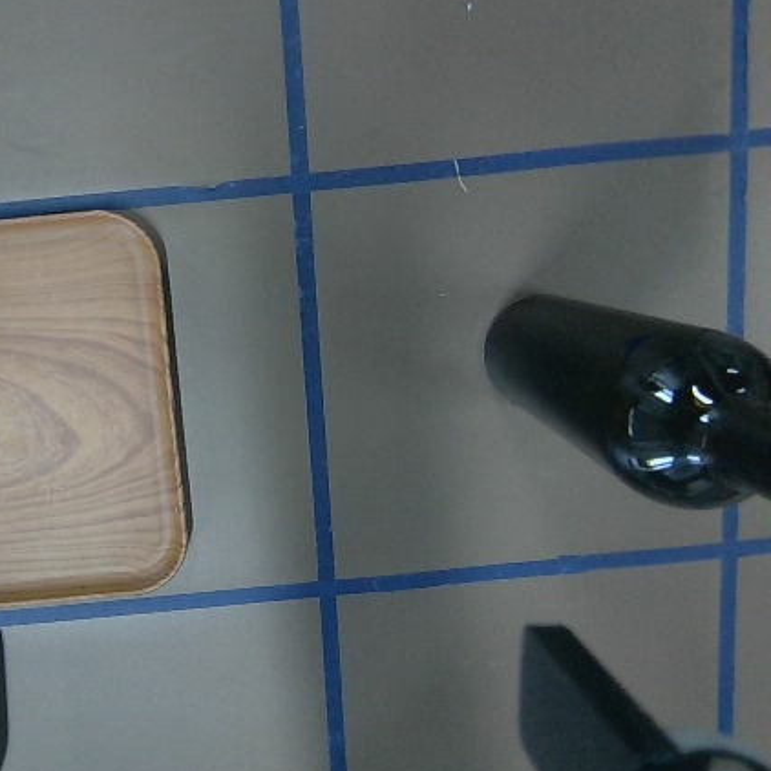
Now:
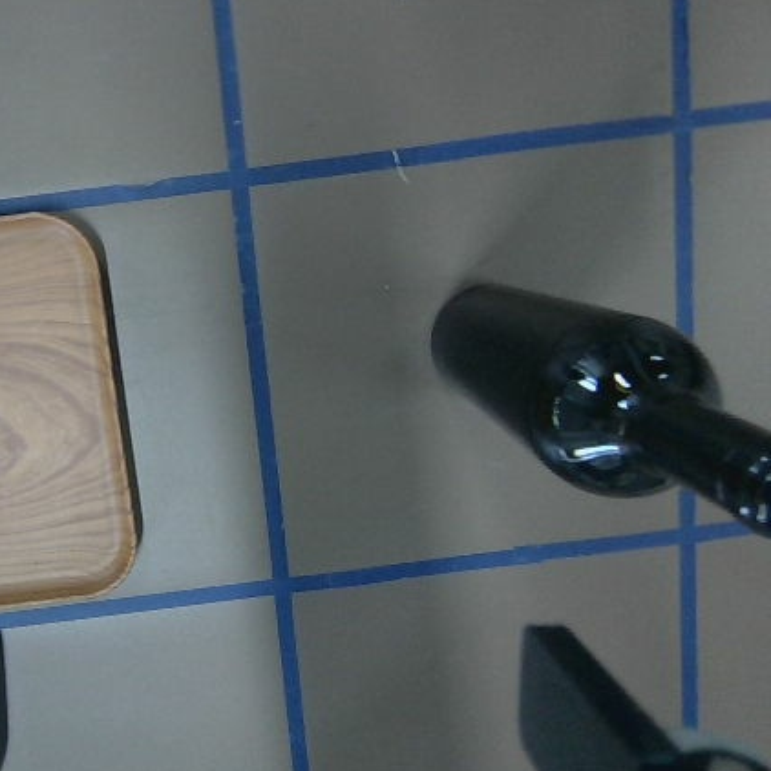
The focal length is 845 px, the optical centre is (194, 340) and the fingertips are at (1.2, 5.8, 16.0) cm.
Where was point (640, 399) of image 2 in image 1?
[721, 413]
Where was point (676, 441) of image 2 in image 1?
[757, 454]
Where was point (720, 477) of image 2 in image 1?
out of view
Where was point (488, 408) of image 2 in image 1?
[551, 417]
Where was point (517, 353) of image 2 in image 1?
[586, 363]
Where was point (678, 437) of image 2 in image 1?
[759, 450]
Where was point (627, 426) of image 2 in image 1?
[710, 438]
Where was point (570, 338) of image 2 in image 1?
[643, 350]
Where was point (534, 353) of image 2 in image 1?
[605, 364]
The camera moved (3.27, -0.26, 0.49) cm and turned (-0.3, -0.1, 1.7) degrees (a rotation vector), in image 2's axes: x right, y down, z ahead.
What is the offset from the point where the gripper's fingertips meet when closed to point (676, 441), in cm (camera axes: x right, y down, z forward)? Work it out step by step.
Match in image 1: (757, 454)
Lens distortion: small
Without the rotation = (757, 454) rotated by (0.3, 0.1, -1.7) degrees = (762, 433)
Shift in x = 762 − 676 = 86 px
Pixels from centre = 762 − 194 = 568 px
Depth = (focal length × move right − pixels from centre × move ahead) ÷ shift = (845 × 3.27 − 568 × 0.49) ÷ 86 = (2763.15 − 278.32) ÷ 86 = 2484.83 ÷ 86 = 28.9 cm
Right of the camera = (x − centre x) × depth ÷ focal length = (676 − 194) × 28.9 ÷ 845 = 16.5 cm
Down from the camera = (y − centre y) × depth ÷ focal length = (441 − 340) × 28.9 ÷ 845 = 3.5 cm
Offset = (right, down, depth) − fingertips = (16.5, 3.5, 28.9) − (1.2, 5.8, 16.0) = (15.3, -2.3, 12.9) cm
Would the fingertips close on that exact spot? no
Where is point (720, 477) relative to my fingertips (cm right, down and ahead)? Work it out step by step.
Match in image 1: out of view, so can't triangulate
Depth ≈ 25.5 cm
Right of the camera = (x − centre x) × depth ÷ focal length = (720 − 194) × 25.5 ÷ 845 = 15.9 cm
Down from the camera = (y − centre y) × depth ÷ focal length = (477 − 340) × 25.5 ÷ 845 = 4.1 cm
Offset = (right, down, depth) − fingertips = (15.9, 4.1, 25.5) − (1.2, 5.8, 16.0) = (14.7, -1.7, 9.5) cm
Would the fingertips close on that exact spot? no
